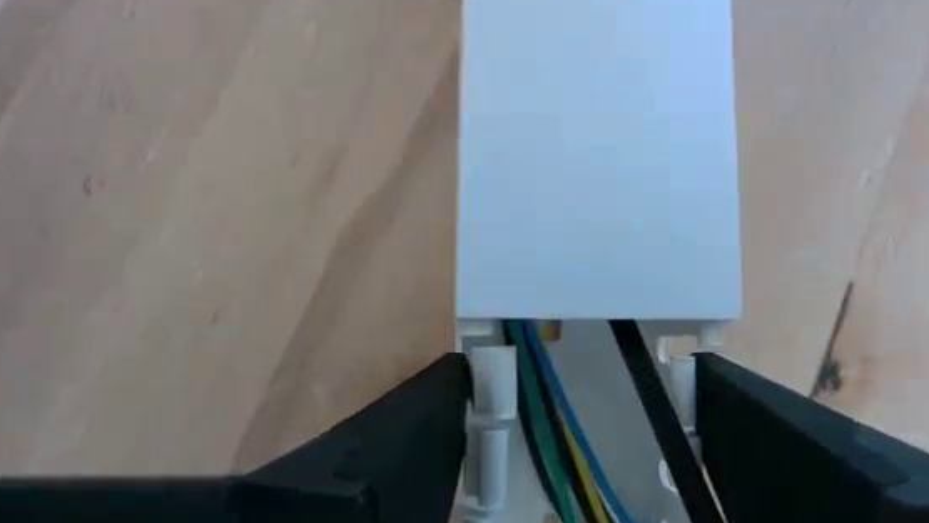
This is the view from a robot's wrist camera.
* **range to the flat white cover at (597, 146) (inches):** 3.8
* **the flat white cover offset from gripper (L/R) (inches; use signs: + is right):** +0.2
